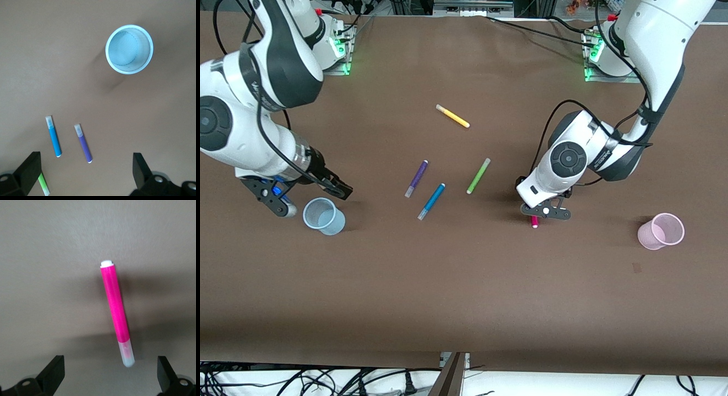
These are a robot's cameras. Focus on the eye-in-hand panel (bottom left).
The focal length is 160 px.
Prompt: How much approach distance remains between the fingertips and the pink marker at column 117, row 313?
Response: 2.5 centimetres.

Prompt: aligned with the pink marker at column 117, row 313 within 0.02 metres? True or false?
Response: False.

